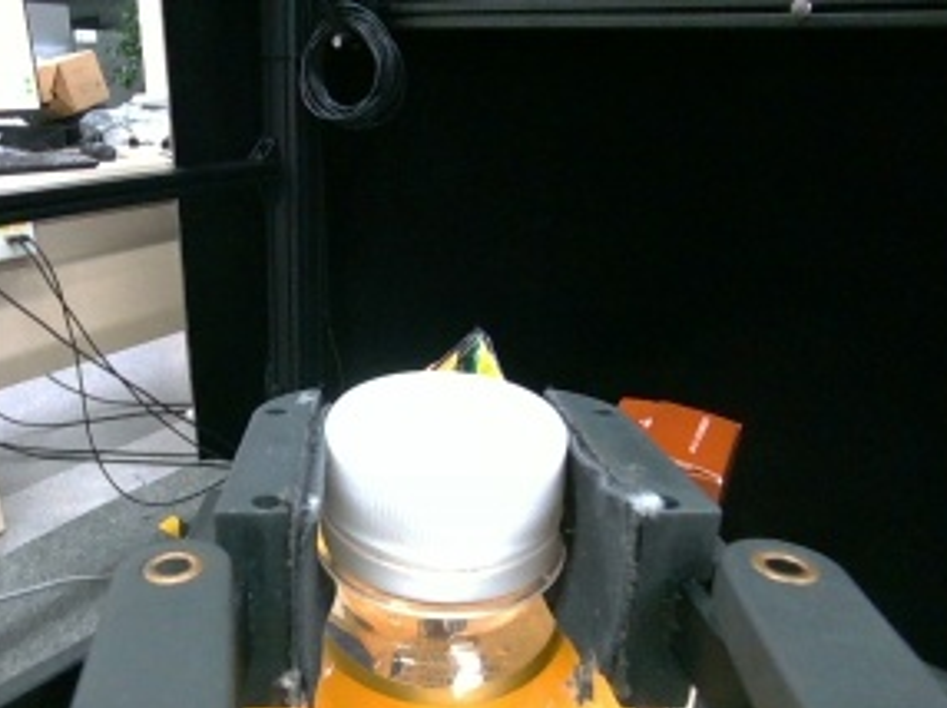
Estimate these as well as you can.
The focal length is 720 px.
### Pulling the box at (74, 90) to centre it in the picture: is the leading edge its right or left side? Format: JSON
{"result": "right"}

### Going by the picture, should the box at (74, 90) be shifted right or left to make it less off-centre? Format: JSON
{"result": "right"}

